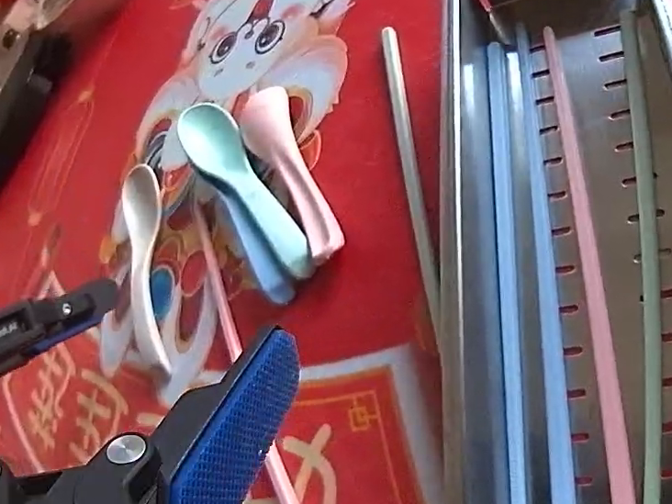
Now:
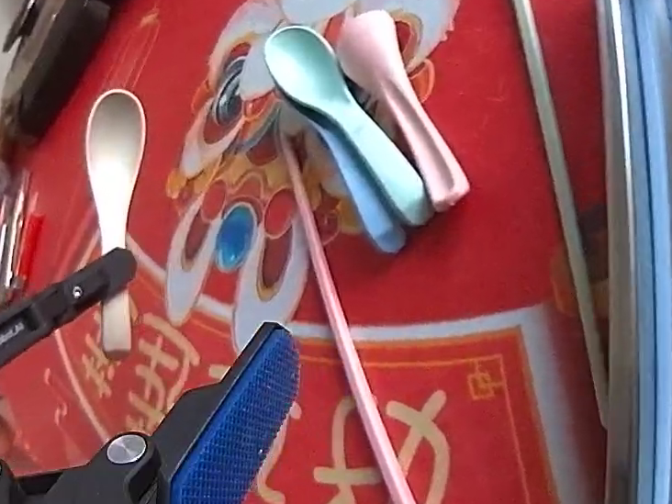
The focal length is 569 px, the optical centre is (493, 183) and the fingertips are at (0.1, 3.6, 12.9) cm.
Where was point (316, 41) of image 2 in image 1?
[222, 116]
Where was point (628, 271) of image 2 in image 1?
[455, 306]
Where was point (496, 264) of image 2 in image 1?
[367, 310]
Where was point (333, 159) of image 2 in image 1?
[233, 222]
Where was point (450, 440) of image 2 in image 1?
[336, 469]
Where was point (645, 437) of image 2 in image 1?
[499, 459]
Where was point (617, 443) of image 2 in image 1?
[464, 467]
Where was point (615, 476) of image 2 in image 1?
[466, 497]
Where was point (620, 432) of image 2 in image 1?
[464, 457]
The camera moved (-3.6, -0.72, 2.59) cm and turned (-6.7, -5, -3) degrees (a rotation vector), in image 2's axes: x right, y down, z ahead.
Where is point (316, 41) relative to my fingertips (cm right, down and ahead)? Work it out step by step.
Same point in image 1: (222, 116)
Lens distortion: too large to triangulate
Depth by eye ≈ 29.4 cm
Right of the camera ≈ -9.7 cm
Down from the camera ≈ -7.7 cm
Offset = (right, down, depth) - fingertips = (-9.7, -7.7, 29.4) - (0.1, 3.6, 12.9) = (-9.8, -11.3, 16.5) cm
Between the fingers? no
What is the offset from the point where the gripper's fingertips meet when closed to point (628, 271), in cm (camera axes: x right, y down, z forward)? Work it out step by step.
Same point in image 1: (455, 306)
Lens distortion: small
Without the rotation = (455, 306) rotated by (6.7, 5, 3) degrees = (500, 237)
Shift in x = 500 - 628 = -128 px
Pixels from centre = 500 - 493 = 7 px
Depth = (focal length * move right - pixels from centre * move ahead) / shift = (569 * (-3.6) - 7 * 2.59) / (-128) = (-2048.4 - 18.13) / (-128) = -2066.53 / (-128) = 16.1 cm
Right of the camera = (x - centre x) * depth / focal length = (628 - 493) * 16.1 / 569 = 3.8 cm
Down from the camera = (y - centre y) * depth / focal length = (271 - 183) * 16.1 / 569 = 2.5 cm
Offset = (right, down, depth) - fingertips = (3.8, 2.5, 16.1) - (0.1, 3.6, 12.9) = (3.7, -1.1, 3.2) cm
Between the fingers? no
